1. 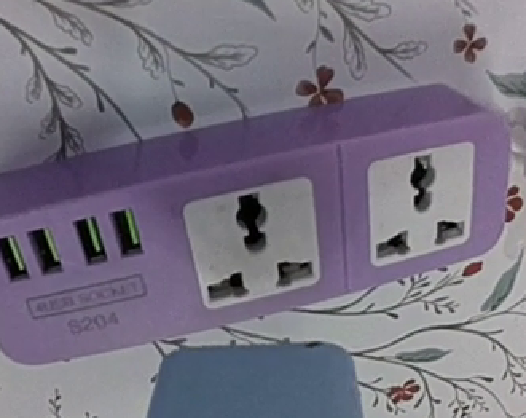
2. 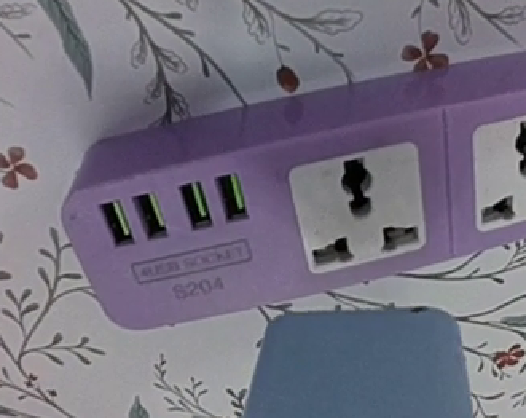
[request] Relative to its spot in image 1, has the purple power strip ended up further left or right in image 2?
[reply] right
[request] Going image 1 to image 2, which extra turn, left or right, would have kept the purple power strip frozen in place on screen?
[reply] right
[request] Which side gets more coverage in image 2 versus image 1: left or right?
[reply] left
